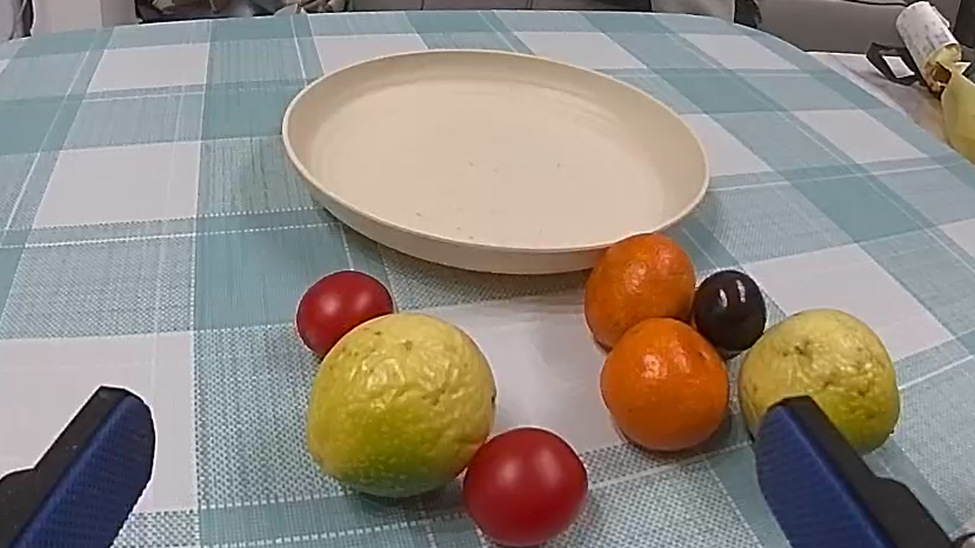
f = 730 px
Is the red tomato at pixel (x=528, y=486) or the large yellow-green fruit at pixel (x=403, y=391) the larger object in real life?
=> large yellow-green fruit
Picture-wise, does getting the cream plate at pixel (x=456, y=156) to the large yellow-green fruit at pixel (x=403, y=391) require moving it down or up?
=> down
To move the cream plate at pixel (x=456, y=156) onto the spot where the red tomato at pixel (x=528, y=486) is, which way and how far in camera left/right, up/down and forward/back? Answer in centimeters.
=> 1.6 to the right, 8.7 down, 18.6 back
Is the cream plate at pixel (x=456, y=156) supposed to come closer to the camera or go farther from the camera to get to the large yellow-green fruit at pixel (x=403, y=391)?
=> closer
